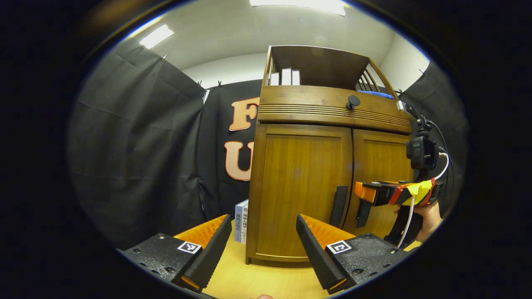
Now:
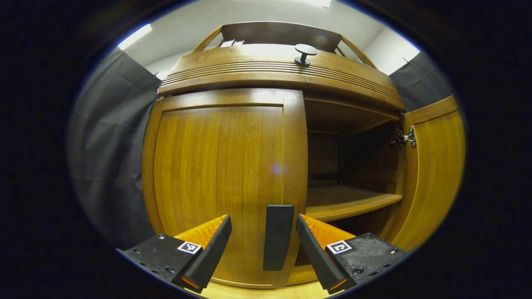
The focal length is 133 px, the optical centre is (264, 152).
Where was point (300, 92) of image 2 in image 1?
[349, 129]
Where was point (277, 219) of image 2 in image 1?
[341, 193]
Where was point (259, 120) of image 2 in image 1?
[330, 146]
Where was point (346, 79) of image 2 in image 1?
[375, 117]
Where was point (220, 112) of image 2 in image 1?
[310, 140]
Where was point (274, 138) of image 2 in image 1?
[337, 155]
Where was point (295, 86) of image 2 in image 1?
[347, 125]
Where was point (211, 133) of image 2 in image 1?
[306, 152]
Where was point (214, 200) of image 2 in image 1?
[306, 188]
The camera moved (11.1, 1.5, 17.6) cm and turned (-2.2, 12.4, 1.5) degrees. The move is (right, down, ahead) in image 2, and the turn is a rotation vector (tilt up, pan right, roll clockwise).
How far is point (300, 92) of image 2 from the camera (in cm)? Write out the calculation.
In image 1: (349, 129)
Lens distortion: too large to triangulate
Depth by eye ~ 18.6 cm
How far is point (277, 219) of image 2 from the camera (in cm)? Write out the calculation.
In image 1: (341, 193)
Lens distortion: too large to triangulate
Depth by eye ~ 12.9 cm
